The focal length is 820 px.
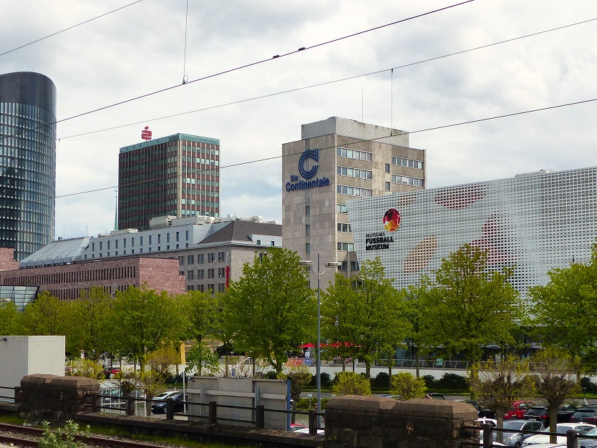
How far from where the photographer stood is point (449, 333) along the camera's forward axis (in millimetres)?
62928

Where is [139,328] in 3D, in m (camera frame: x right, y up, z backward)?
(-14.96, -9.88, -77.51)

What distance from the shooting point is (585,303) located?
52324mm

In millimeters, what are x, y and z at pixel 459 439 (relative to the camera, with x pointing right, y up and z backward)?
(3579, -4771, -17983)

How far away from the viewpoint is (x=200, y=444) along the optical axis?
23991 mm

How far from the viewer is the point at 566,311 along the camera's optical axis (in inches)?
2120

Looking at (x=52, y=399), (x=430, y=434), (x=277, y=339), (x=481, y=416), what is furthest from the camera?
(x=277, y=339)

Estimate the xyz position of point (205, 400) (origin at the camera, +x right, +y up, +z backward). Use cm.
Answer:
(-291, -549, -2551)

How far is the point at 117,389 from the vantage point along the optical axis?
5748 centimetres

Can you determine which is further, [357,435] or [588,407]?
[588,407]

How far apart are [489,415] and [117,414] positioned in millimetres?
28859

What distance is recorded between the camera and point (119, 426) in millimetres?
27315

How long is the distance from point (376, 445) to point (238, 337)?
146 feet

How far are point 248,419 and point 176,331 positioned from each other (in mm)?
56744

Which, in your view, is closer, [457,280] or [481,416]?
[481,416]

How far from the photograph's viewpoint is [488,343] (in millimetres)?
63514

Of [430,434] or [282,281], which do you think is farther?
[282,281]

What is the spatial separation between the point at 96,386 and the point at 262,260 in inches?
1388

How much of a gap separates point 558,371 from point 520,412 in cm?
948

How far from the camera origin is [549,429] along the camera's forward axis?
134 ft

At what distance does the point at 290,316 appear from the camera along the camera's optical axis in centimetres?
6108

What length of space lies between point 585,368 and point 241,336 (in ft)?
84.4

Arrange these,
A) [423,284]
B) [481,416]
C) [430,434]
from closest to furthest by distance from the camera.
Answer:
[430,434]
[481,416]
[423,284]
